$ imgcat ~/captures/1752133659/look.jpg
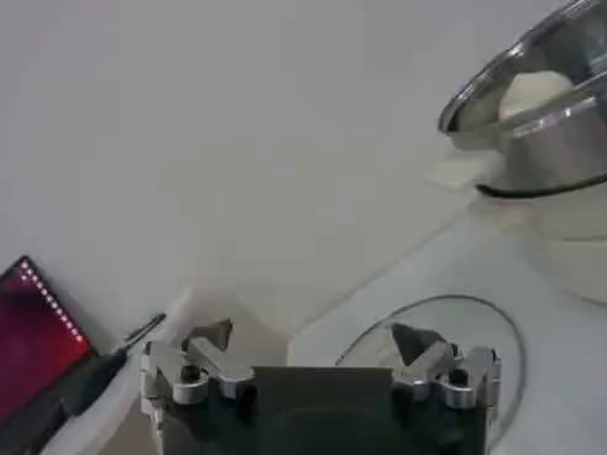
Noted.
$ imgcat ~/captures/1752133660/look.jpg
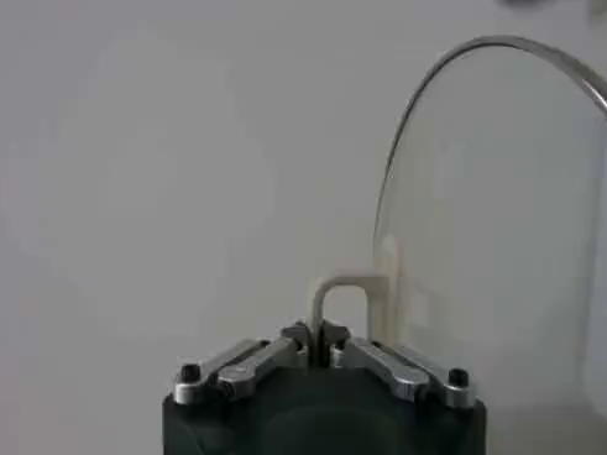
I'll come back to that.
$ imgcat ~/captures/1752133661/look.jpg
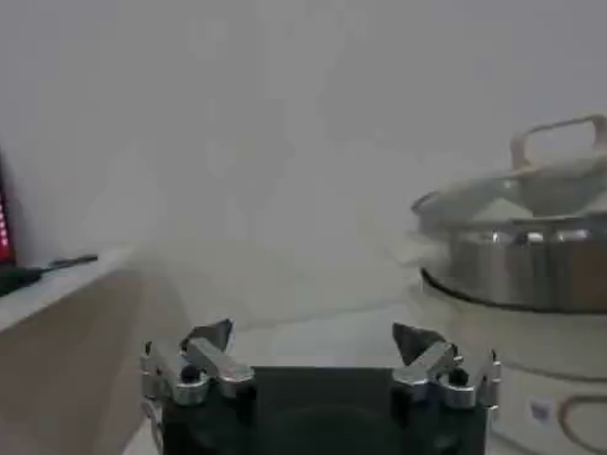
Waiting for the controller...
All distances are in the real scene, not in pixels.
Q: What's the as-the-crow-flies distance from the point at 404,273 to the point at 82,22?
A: The point at 404,273 and the point at 82,22 sit about 27.9 in from each other.
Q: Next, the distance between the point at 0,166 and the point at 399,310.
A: The distance from the point at 0,166 to the point at 399,310 is 30.8 in.
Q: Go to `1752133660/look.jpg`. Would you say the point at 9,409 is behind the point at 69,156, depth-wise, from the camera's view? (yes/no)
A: Yes
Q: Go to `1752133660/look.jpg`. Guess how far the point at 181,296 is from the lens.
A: The point at 181,296 lies at roughly 21.1 in from the camera.
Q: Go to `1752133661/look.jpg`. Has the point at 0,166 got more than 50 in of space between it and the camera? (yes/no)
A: No
